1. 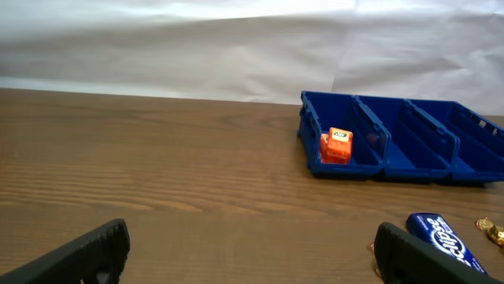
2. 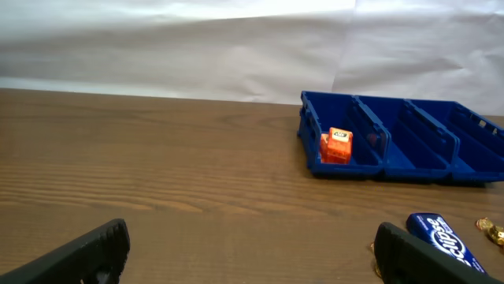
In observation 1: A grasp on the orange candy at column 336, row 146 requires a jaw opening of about 5 centimetres.
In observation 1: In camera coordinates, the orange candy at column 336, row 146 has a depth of 39 centimetres.
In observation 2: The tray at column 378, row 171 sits 38 centimetres from the camera.
